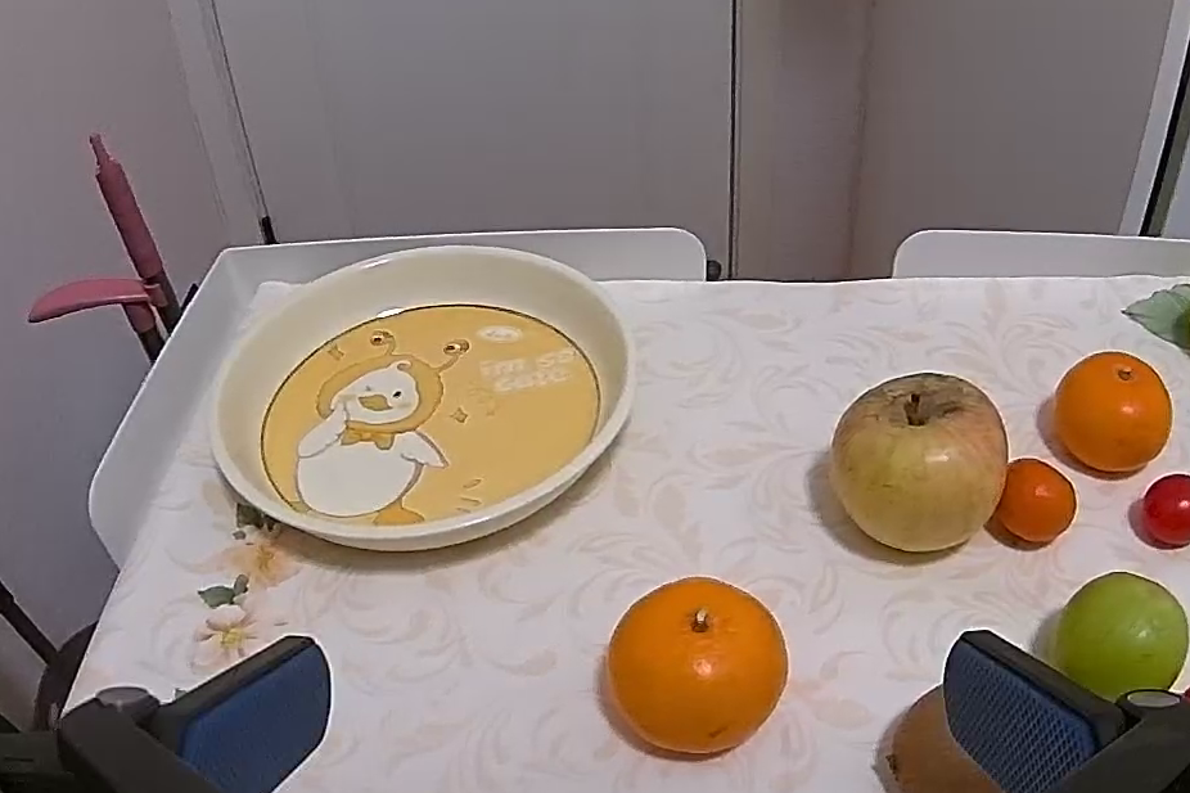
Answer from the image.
Prompt: Would sliding the large round orange at 697,658 rightward in the image start closing the horizontal gap to the brown kiwi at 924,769?
Response: yes

Prompt: If the arm must grab whichever item is horizontally nearer the left edge of the image, which does it take, the brown kiwi or the large round orange at 697,658?
Response: the large round orange

